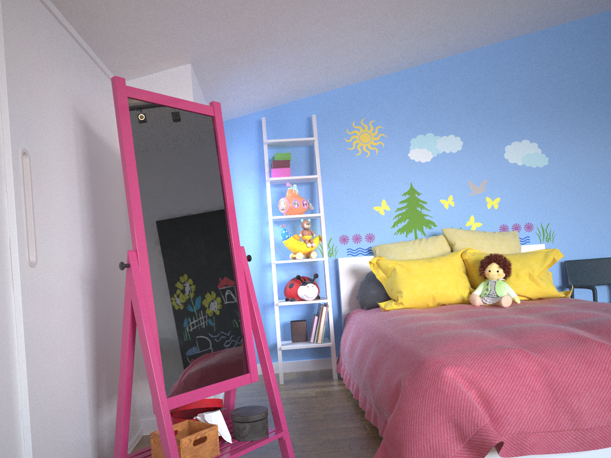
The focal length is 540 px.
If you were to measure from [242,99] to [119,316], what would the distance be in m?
1.77

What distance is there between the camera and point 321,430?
2518 mm

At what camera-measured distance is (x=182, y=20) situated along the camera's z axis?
2.31 metres

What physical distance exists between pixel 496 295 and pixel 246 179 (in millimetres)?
1908

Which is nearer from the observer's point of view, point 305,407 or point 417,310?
point 305,407

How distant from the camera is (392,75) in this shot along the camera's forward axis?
4084mm

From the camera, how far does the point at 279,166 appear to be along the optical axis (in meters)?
3.77

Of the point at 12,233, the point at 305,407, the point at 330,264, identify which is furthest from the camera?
the point at 330,264

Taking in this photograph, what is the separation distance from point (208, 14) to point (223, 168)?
68cm

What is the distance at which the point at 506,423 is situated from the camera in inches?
69.6

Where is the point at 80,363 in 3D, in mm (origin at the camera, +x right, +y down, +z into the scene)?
(-802, 481, 1906)

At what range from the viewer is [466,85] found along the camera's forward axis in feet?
13.5

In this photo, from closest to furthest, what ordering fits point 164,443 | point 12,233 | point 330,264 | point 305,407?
point 12,233
point 164,443
point 305,407
point 330,264

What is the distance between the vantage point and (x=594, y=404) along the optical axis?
181cm

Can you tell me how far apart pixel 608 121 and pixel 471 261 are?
179 centimetres

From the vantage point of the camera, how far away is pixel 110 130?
2.55 meters

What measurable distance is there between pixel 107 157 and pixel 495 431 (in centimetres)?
194

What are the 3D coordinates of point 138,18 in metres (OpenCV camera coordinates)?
(-0.66, -0.83, 2.19)

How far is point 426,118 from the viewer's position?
408 cm

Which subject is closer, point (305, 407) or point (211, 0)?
point (211, 0)

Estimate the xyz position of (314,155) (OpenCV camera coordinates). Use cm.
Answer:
(7, -52, 392)

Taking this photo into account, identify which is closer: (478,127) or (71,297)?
(71,297)

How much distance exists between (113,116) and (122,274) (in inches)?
29.7
